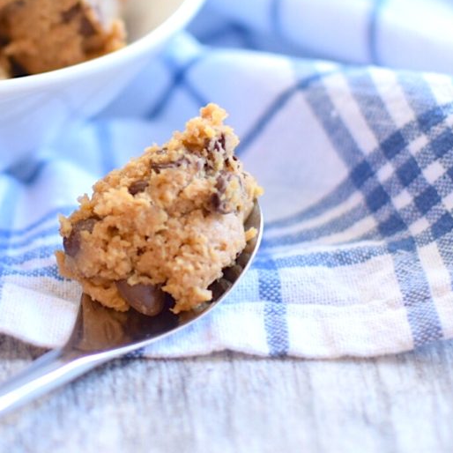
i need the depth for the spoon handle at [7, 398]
In camera coordinates, the spoon handle at [7, 398] has a depth of 30.1 centimetres.
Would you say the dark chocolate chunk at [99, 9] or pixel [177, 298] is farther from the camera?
From the camera's viewpoint, the farther of the dark chocolate chunk at [99, 9] and pixel [177, 298] is the dark chocolate chunk at [99, 9].
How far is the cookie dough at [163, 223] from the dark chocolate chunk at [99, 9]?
The direct distance between the cookie dough at [163, 223] and the dark chocolate chunk at [99, 9] works out to 7.7 centimetres.
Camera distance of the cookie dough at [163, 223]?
The camera is separated from the cookie dough at [163, 223] by 32.4 centimetres.
